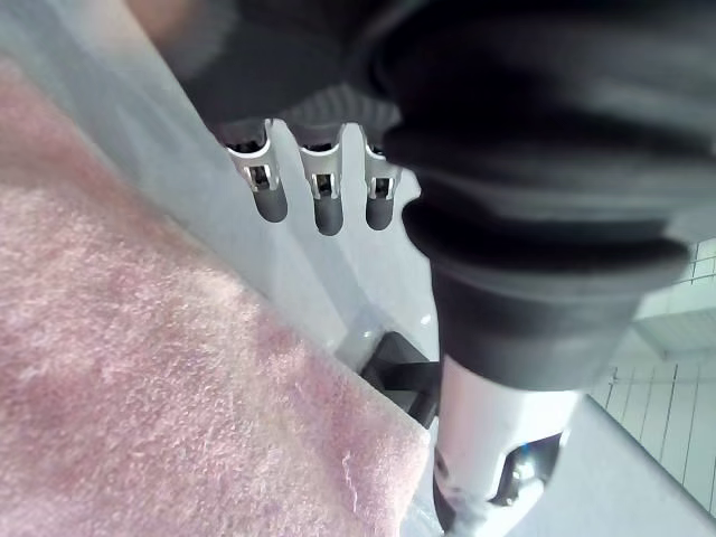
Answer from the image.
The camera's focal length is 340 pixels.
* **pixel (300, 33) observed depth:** 49 mm
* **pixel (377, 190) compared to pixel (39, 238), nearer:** pixel (39, 238)
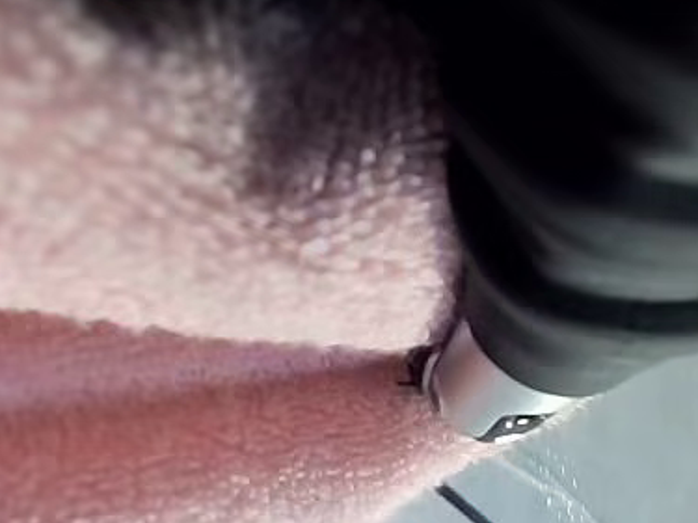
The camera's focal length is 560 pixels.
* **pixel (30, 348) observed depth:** 103 mm
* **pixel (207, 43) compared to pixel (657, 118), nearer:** pixel (657, 118)
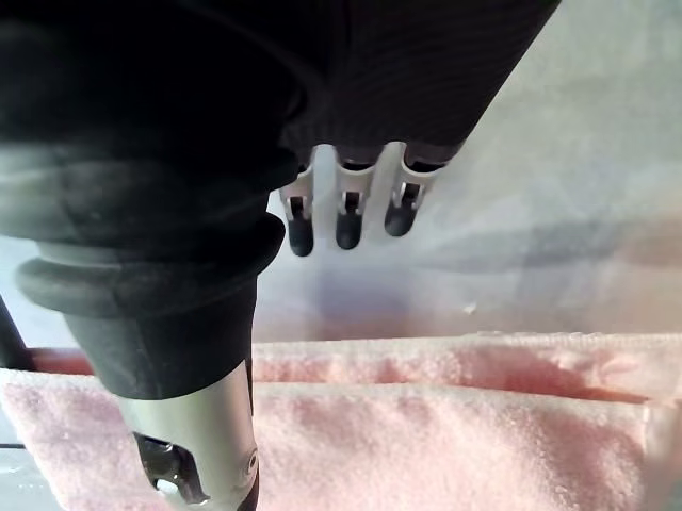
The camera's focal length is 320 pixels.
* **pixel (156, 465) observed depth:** 74 mm
